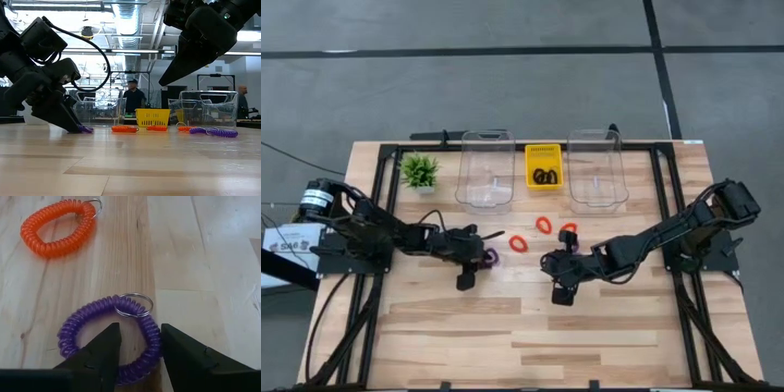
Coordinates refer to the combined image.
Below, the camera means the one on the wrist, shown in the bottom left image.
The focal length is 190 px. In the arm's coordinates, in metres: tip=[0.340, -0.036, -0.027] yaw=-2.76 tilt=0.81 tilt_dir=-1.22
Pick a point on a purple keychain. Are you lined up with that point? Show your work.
Purple keychain: pixel (152, 338)
Going straight down, the gripper lands at: (141, 332)
Offset right in the image ~ 0.003 m
Offset up in the image ~ -0.008 m
Image right, in the arm's axes = (cos(yaw), sin(yaw)) = (cos(-2.76), sin(-2.76)) = (-0.928, -0.372)
Image up, in the arm's axes = (-sin(yaw), cos(yaw)) = (0.372, -0.928)
Move = offset right * image right + offset up * image up = 0.003 * (-0.928, -0.372) + (-0.008) * (0.372, -0.928) = (-0.006, 0.006) m
Target = tip + move = (0.340, -0.036) + (-0.006, 0.006) = (0.334, -0.030) m
Length of the move = sqrt((-0.006)**2 + 0.006**2) = 0.008 m
Lined up (within 0.02 m)? 0.008 < 0.02, so yes
